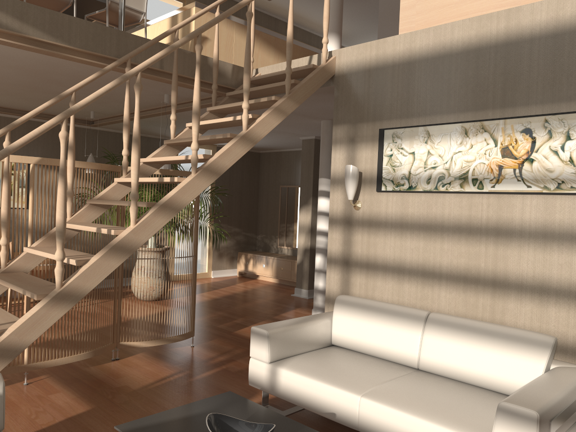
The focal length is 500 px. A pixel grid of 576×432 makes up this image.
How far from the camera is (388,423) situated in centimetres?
251

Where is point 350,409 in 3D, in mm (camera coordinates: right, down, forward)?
(334, 1040, 2677)

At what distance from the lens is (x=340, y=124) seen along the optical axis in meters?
4.17

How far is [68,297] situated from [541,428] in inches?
92.8

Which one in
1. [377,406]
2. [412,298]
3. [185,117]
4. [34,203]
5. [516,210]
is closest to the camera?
[377,406]

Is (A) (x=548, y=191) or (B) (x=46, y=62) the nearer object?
(A) (x=548, y=191)

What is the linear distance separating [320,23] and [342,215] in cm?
722

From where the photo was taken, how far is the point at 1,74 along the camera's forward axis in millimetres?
4652

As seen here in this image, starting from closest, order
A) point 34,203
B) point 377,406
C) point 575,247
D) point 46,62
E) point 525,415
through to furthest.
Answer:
point 525,415, point 377,406, point 575,247, point 46,62, point 34,203

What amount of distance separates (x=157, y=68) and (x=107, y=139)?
370 cm

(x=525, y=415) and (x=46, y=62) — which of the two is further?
(x=46, y=62)

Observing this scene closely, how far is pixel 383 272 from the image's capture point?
12.6 ft

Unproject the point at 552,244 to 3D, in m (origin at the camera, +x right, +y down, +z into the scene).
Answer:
(1.60, 0.18, 3.02)

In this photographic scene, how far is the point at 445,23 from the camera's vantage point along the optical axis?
3517mm

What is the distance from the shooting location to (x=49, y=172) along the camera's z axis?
364cm

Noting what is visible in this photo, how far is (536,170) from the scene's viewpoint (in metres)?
3.07

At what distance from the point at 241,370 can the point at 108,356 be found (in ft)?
3.91

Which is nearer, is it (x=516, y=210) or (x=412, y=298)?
(x=516, y=210)

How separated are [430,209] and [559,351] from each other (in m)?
1.21

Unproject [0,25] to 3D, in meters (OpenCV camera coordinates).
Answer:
(-1.93, -1.28, 3.34)

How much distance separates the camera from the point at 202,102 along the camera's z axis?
541 cm

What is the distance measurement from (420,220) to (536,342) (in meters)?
1.22

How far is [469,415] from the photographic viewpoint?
7.90 ft
